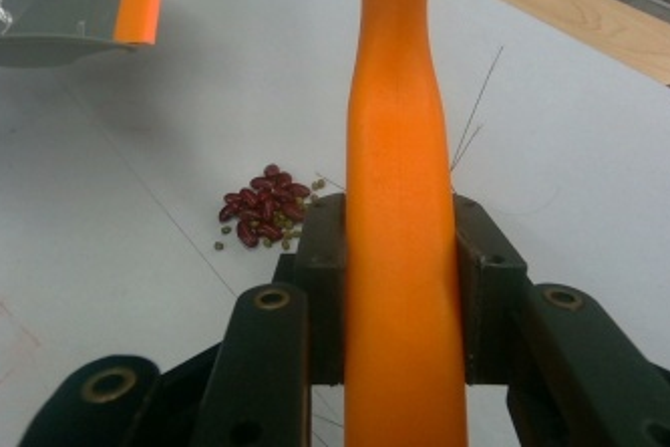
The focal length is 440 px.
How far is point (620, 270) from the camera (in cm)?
22.6
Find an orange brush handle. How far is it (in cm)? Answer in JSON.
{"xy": [403, 321], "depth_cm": 8.0}
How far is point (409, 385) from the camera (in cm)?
7.5
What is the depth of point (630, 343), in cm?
6.0
